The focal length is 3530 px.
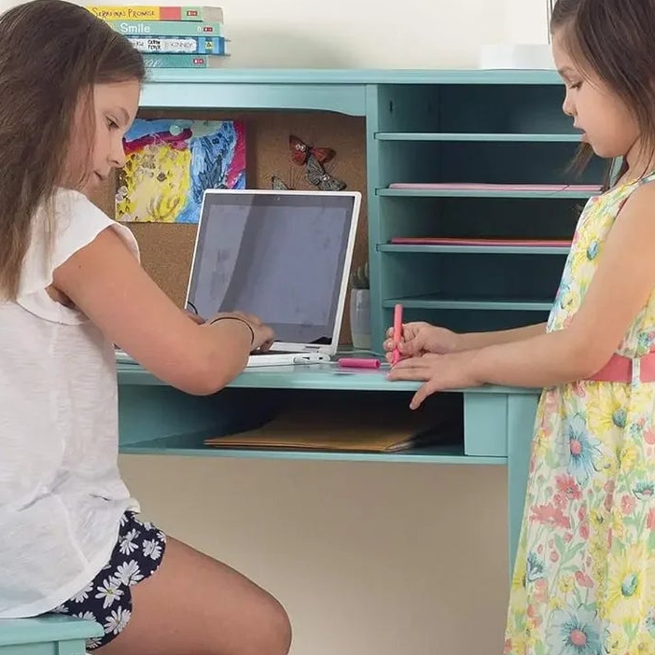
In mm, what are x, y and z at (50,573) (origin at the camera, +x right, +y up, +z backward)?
(-294, -261, -3740)

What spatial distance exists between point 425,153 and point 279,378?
2.83 feet

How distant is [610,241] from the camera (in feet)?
12.6

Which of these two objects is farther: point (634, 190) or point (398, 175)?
point (398, 175)

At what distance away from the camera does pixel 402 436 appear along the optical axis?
4.15 meters

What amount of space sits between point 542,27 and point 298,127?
1.33 feet

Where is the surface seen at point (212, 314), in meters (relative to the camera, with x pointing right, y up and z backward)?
(-0.15, 0.02, -4.69)

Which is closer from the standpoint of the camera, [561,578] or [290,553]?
[561,578]

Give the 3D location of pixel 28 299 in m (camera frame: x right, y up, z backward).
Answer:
(-0.32, 0.03, -3.75)

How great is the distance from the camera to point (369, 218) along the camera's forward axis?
14.9 feet

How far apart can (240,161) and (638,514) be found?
4.32ft

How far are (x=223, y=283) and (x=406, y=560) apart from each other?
55 centimetres

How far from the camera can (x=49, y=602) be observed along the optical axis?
147 inches

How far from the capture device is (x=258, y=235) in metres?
4.69

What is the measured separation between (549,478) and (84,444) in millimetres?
517

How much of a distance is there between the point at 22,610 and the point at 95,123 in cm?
55

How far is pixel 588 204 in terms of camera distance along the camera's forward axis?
13.4 ft

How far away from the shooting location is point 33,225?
3741 millimetres

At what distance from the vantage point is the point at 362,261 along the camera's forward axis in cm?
490

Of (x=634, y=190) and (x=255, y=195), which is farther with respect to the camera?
(x=255, y=195)

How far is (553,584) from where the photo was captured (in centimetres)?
393
